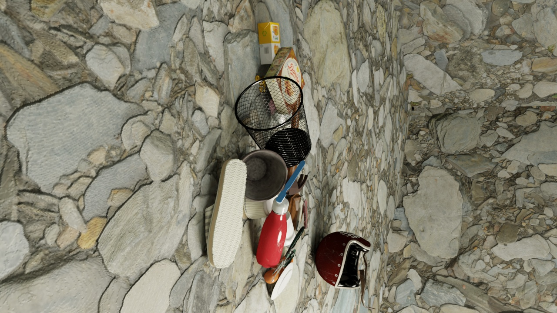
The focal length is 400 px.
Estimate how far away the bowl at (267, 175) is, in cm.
108.2
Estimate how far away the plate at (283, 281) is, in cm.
130.2
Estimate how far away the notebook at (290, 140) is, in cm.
138.9
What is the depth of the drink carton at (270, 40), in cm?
117.5
